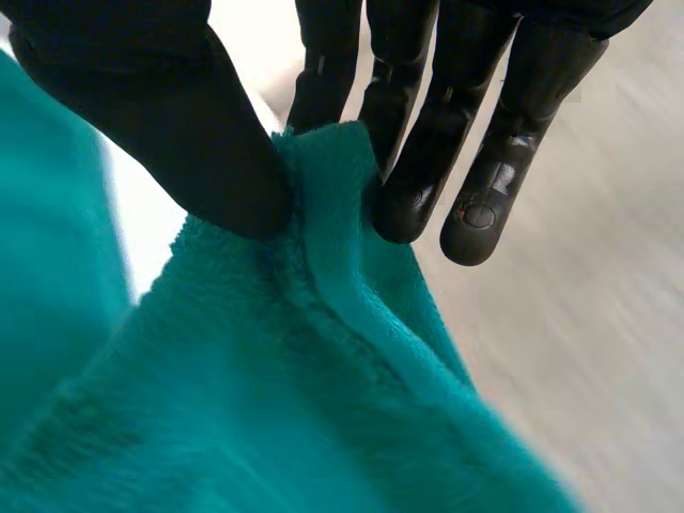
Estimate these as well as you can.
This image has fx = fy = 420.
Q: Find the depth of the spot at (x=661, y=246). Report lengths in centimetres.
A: 50.2 centimetres.
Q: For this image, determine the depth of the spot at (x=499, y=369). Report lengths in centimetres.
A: The spot at (x=499, y=369) sits about 55.2 centimetres away.
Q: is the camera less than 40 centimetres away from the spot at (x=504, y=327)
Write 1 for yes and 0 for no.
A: 0
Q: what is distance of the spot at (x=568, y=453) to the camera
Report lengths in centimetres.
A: It's 49.5 centimetres away.
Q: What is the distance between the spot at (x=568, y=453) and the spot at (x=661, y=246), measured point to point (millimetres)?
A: approx 272 millimetres
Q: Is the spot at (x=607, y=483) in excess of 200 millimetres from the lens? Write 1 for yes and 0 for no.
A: 1
